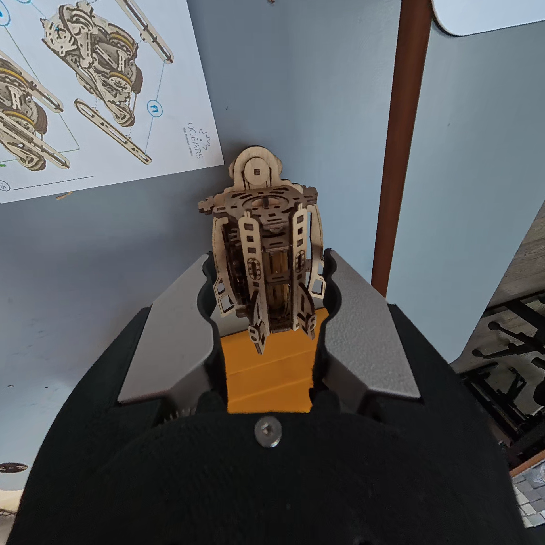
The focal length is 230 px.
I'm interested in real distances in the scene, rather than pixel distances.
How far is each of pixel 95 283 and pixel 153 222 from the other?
0.076 meters

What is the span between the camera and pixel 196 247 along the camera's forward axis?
7.32 inches

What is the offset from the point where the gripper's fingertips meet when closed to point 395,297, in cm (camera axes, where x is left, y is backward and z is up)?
(-14.6, -11.5, -4.2)

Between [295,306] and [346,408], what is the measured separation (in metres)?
0.068

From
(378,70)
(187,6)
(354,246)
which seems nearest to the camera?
(187,6)

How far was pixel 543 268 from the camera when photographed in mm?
1560

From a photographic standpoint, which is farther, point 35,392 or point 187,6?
point 35,392

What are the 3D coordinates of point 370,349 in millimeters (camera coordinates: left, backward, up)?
(-31, -73, -25)

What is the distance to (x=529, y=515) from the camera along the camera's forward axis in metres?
1.741

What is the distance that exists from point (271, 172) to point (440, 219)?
7.06 inches

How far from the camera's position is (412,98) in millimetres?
154

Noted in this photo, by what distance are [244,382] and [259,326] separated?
0.296 ft

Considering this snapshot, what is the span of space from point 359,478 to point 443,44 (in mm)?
222

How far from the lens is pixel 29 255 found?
0.164 m

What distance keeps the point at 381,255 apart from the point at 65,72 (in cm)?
25.4

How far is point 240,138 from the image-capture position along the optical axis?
14.8cm

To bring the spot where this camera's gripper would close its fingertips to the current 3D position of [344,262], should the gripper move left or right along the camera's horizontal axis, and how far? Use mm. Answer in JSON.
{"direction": "right", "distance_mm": 38}

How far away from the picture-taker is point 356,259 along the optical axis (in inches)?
8.86

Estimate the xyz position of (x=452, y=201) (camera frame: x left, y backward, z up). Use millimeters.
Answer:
(-164, -207, 64)

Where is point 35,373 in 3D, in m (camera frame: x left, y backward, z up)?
(0.236, -0.228, -0.100)

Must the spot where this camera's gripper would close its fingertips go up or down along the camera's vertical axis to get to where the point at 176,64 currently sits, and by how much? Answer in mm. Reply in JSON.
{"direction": "up", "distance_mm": 97}

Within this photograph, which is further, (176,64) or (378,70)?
(378,70)

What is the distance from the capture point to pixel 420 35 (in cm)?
13.6

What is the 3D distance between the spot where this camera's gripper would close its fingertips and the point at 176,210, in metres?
0.076

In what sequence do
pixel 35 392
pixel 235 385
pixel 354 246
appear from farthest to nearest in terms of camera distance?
1. pixel 35 392
2. pixel 354 246
3. pixel 235 385

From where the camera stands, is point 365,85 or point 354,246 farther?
point 354,246

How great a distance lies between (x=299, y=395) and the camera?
17.5 centimetres
